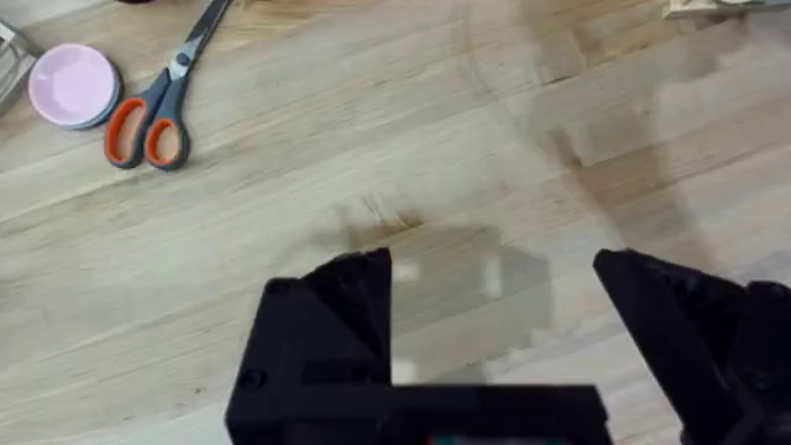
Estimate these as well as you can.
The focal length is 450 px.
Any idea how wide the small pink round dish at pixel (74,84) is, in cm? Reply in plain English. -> The estimated width of the small pink round dish at pixel (74,84) is 8.6 centimetres.
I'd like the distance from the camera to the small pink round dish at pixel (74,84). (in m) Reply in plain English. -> The small pink round dish at pixel (74,84) has a depth from the camera of 0.434 metres.
